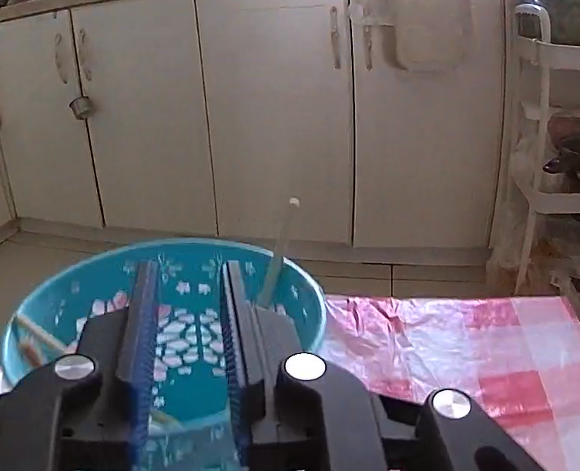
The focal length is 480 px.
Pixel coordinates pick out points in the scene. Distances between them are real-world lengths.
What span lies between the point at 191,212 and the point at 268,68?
0.46 m

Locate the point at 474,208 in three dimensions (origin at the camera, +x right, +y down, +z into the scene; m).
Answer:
(0.472, -0.052, 1.140)

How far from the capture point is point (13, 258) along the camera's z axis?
1.33 m

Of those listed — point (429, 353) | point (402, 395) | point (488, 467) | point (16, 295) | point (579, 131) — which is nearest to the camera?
point (488, 467)

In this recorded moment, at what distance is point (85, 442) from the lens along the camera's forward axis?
6.5 centimetres

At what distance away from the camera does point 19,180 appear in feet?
4.46

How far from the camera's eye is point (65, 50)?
1116 mm

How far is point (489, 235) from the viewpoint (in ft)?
3.83

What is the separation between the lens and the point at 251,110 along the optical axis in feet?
3.69

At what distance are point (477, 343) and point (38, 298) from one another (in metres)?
0.34

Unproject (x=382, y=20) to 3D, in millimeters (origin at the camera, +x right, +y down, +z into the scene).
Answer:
(203, -423, 881)

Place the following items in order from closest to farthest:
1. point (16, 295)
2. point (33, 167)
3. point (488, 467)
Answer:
point (488, 467)
point (16, 295)
point (33, 167)

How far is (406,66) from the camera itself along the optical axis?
0.91 m

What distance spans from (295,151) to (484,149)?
0.47m

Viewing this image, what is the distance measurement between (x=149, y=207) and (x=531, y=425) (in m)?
1.19

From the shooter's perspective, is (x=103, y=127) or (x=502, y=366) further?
(x=103, y=127)

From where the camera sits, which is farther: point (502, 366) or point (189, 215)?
point (189, 215)

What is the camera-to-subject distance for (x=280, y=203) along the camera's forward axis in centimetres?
123.4

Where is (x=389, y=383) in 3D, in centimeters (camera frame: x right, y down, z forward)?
(8.1, 11.7, 35.6)

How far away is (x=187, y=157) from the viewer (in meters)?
1.22

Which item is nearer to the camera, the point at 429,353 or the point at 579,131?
the point at 429,353

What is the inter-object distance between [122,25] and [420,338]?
1.06 metres

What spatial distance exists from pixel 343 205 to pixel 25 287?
907 mm
